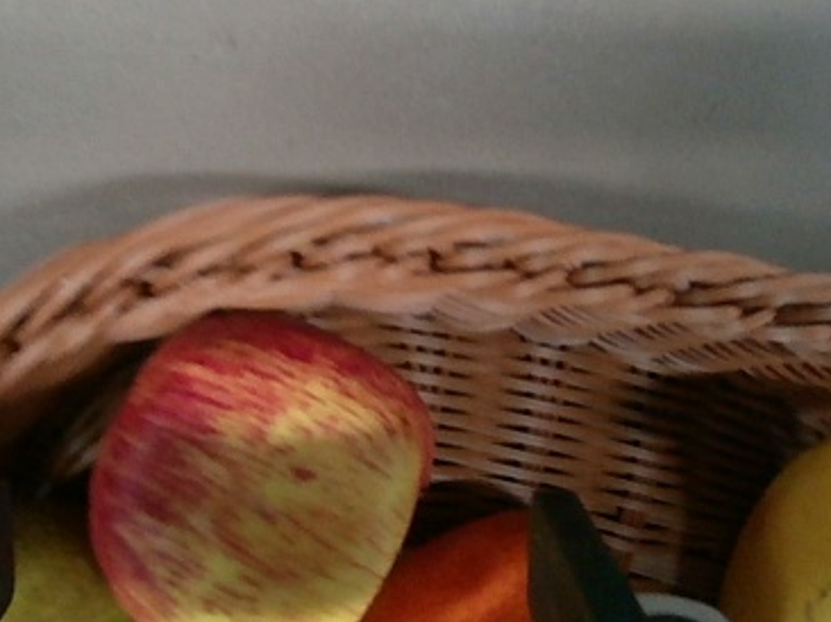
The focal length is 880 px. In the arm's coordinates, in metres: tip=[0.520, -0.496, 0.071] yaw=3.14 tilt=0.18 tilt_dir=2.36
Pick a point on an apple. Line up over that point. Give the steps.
Apple: at (262, 468)
Spot straight below the gripper: (271, 539)
Gap right in the picture ≈ -0.001 m
Gap up in the picture ≈ 0.013 m
Picture right, in the arm's axes = (cos(yaw), sin(yaw)) = (cos(3.14), sin(3.14)) = (-1.000, 0.002)
Picture up, in the arm's axes = (-sin(yaw), cos(yaw)) = (-0.002, -1.000)
Move = gap right * picture right + gap up * picture up = -0.001 * (-1.000, 0.002) + 0.013 * (-0.002, -1.000) = (0.001, -0.013) m
New position = tip + move = (0.520, -0.496) + (0.001, -0.013) = (0.521, -0.509) m
Distance to move = sqrt(0.001^2 + (-0.013)^2) = 0.013 m
Lined up before the move (within 0.02 m)? 0.013 < 0.02, so yes
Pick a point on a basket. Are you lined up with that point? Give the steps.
Basket: at (645, 377)
Spot straight below the gripper: (271, 539)
Gap right in the picture ≈ 0.109 m
Gap up in the picture ≈ -0.005 m (as if seen from straight overhead; perspective puts the point's pixel above the landing spot)
Picture right, in the arm's axes = (cos(yaw), sin(yaw)) = (cos(3.14), sin(3.14)) = (-1.000, 0.002)
Picture up, in the arm's axes = (-sin(yaw), cos(yaw)) = (-0.002, -1.000)
Move = gap right * picture right + gap up * picture up = 0.109 * (-1.000, 0.002) + (-0.005) * (-0.002, -1.000) = (-0.109, 0.005) m
New position = tip + move = (0.520, -0.496) + (-0.109, 0.005) = (0.411, -0.491) m
Distance to move = sqrt((-0.109)^2 + 0.005^2) = 0.109 m
Lined up (within 0.02 m)? 0.109 >= 0.02, so no
